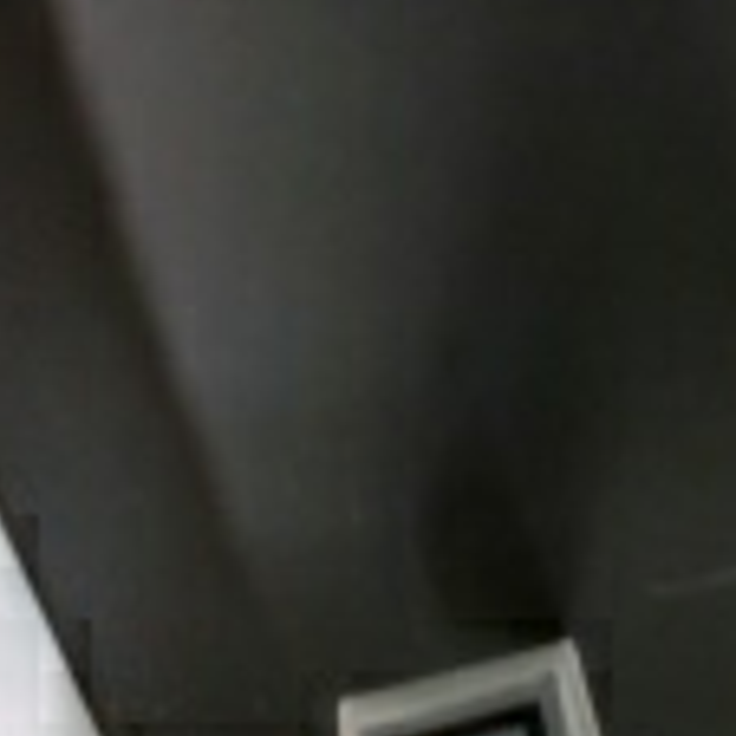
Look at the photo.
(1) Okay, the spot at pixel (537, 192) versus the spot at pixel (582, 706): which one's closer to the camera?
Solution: the spot at pixel (537, 192)
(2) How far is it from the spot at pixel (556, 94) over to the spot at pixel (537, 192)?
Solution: Straight line: 0.7 cm.
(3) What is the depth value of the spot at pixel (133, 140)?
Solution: Roughly 11.3 cm from the viewpoint.
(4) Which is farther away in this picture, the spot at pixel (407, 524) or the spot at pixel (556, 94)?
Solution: The spot at pixel (407, 524), by depth.
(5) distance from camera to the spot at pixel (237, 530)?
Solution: 14.0 cm from the camera.
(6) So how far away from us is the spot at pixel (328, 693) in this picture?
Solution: Looks like 15.2 cm.
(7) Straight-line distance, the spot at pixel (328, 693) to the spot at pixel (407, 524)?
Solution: Just about 2.8 cm.
